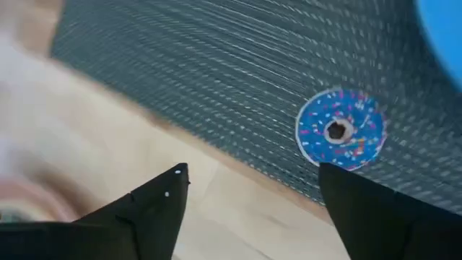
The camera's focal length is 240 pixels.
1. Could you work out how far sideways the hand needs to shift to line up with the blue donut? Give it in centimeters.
5.5 cm to the right.
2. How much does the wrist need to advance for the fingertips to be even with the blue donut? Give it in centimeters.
3.5 cm.
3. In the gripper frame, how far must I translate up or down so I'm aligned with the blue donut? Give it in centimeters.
0.5 cm up.
